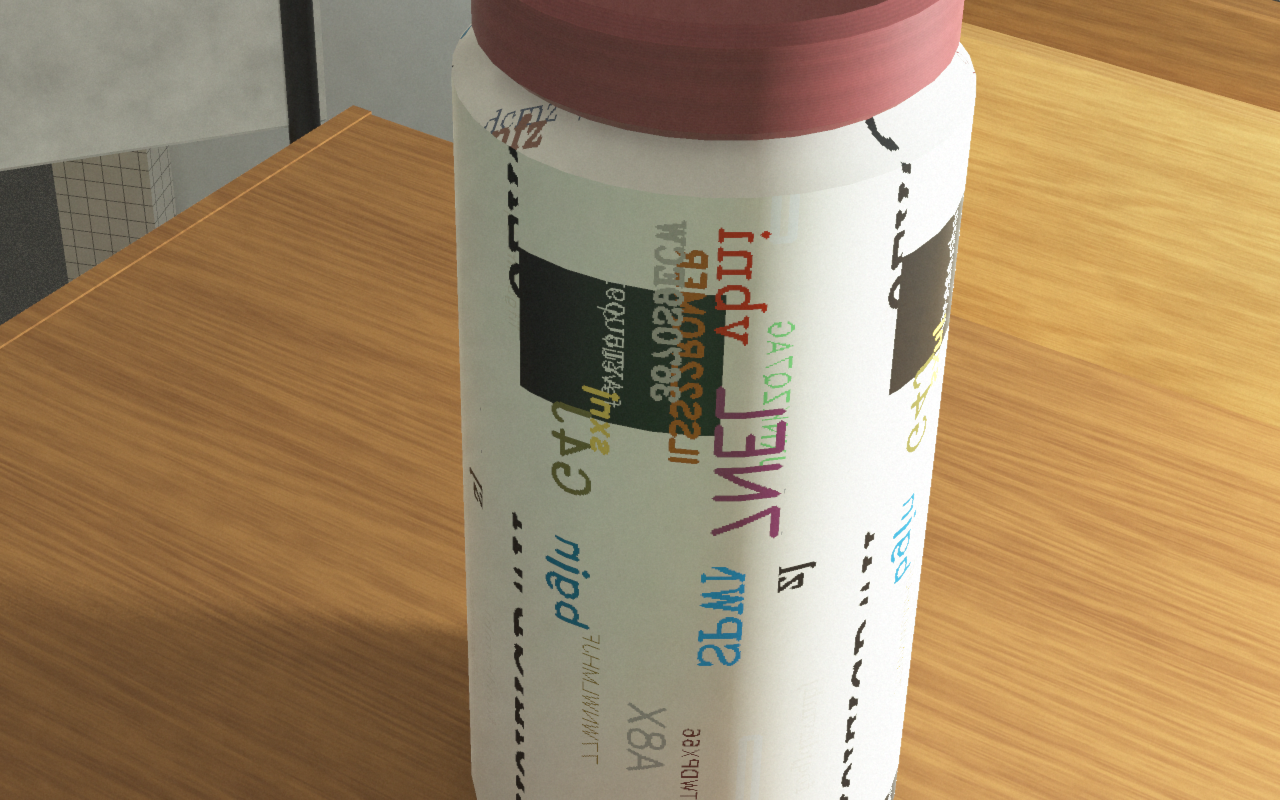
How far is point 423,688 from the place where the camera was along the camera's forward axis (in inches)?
15.49

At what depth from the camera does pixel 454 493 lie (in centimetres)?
43.7

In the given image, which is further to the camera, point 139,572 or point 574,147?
point 139,572

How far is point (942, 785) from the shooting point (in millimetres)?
377

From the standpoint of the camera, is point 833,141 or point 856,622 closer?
point 833,141

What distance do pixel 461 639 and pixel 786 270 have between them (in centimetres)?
14.3

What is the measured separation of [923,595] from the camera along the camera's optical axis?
416 mm

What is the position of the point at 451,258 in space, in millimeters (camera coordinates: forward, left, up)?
(505, 41, 30)

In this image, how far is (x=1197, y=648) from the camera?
1.331 feet

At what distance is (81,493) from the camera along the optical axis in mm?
435

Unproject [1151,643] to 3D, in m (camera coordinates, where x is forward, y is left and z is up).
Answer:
(0.407, -0.089, -0.042)

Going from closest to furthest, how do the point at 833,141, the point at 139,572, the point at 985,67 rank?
the point at 833,141
the point at 139,572
the point at 985,67

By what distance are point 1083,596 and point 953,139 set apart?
5.88 inches

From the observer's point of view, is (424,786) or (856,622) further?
(424,786)

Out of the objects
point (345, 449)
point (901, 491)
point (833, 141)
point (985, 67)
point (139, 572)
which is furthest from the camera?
point (985, 67)

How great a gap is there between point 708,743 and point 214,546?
5.21 inches

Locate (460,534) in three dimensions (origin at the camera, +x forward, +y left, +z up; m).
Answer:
(0.427, 0.033, -0.024)

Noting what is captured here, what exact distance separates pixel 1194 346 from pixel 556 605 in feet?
1.319

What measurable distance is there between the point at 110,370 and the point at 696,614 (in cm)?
19.6

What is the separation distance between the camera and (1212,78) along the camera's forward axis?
64.3 centimetres

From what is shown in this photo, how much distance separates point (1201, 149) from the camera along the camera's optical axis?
0.647 m

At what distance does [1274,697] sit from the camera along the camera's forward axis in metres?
0.396

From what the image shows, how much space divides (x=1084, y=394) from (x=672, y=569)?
183mm
